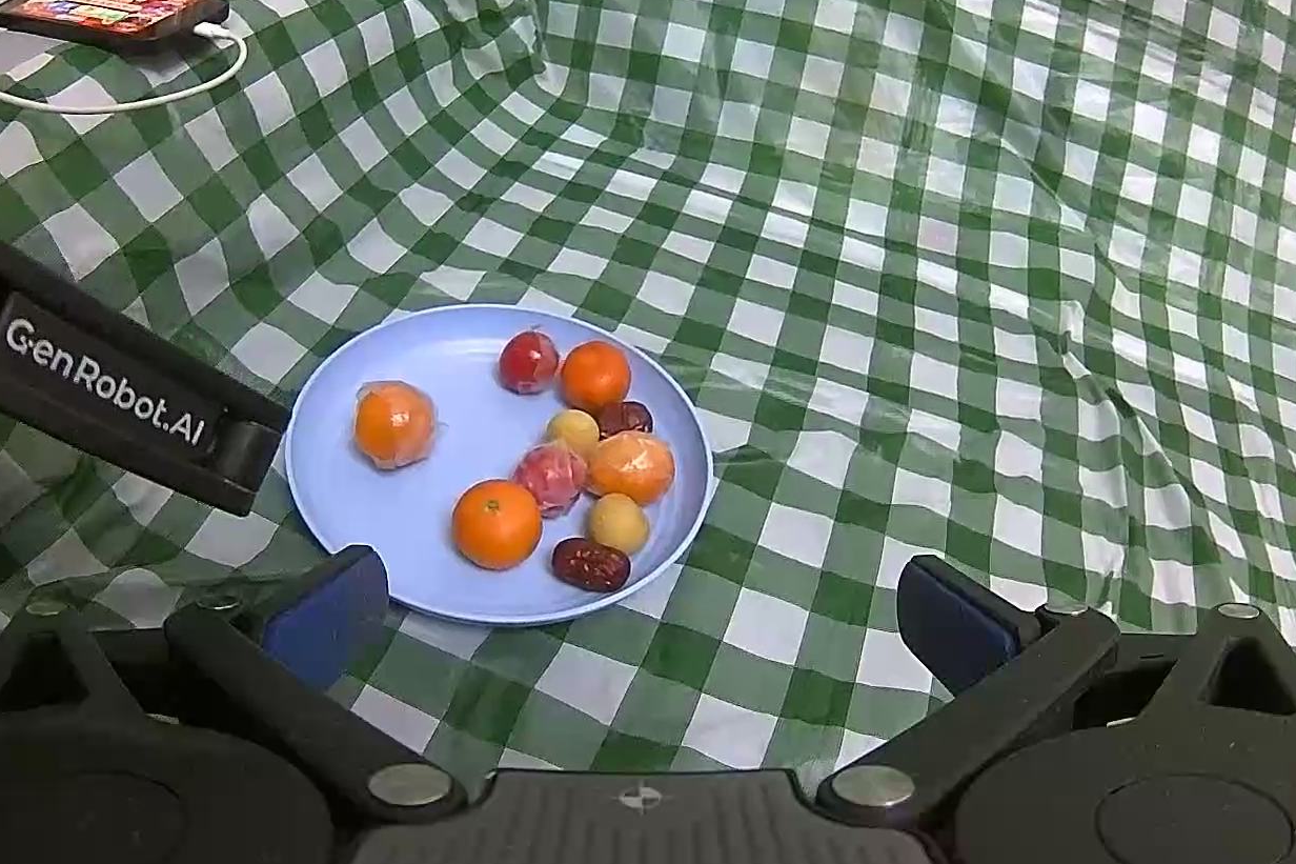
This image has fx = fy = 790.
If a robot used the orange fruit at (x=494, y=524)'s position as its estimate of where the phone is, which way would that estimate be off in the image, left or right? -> right
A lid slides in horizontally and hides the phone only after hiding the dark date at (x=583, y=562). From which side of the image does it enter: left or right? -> right
